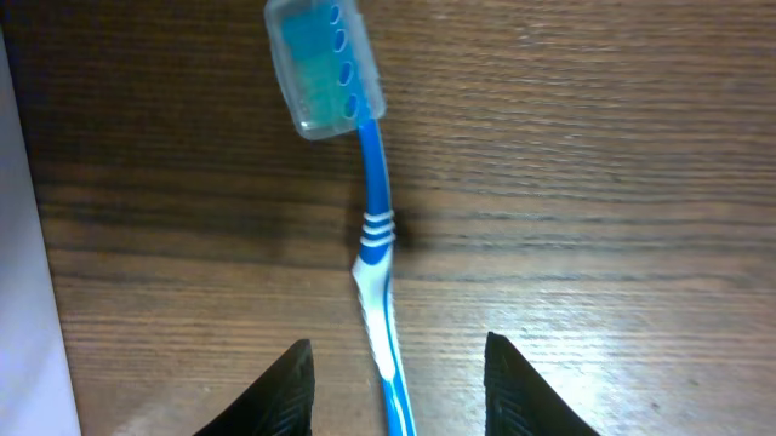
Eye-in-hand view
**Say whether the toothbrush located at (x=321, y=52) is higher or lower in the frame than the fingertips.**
higher

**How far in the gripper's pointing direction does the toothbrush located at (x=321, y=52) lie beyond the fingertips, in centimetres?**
3 centimeters

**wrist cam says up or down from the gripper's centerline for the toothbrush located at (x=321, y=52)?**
up

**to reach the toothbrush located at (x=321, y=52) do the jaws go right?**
no

